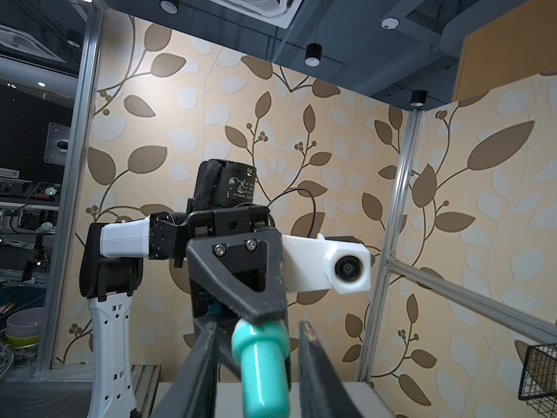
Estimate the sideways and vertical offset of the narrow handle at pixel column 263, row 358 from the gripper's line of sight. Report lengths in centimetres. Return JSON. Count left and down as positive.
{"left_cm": -0.1, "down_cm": 0.9}
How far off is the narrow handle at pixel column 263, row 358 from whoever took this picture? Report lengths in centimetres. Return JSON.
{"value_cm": 9.7}
